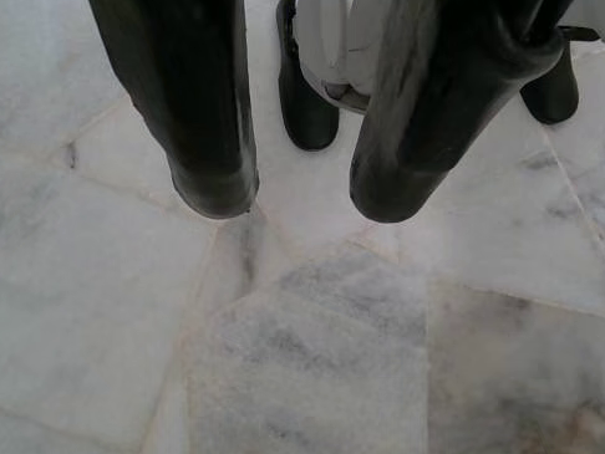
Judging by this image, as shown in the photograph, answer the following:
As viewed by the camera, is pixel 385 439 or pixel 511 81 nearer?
pixel 511 81

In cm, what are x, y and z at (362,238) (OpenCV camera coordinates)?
(7.7, 1.5, 62.8)

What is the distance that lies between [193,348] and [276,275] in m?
0.141

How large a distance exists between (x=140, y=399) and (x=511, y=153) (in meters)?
0.571

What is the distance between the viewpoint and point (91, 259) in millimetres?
605

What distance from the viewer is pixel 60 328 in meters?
0.606

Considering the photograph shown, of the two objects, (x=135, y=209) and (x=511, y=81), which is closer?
(x=511, y=81)

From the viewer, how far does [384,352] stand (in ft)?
2.093

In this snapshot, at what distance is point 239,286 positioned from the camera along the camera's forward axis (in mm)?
620

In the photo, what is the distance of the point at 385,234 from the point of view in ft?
2.067

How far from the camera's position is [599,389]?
666 mm

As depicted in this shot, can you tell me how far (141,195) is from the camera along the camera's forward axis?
60.5 centimetres

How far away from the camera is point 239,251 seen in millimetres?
618

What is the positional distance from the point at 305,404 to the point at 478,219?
32.9 cm

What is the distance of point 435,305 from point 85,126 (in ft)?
1.615

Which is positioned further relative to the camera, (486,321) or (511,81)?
(486,321)

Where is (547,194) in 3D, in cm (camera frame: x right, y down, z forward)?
(32.2, -4.2, 64.5)

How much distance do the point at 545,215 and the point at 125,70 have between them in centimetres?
67.7

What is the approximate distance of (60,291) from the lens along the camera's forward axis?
1.982ft

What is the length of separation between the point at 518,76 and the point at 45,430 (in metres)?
0.707

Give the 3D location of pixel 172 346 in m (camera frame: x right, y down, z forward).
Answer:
(-0.164, 0.151, 0.618)
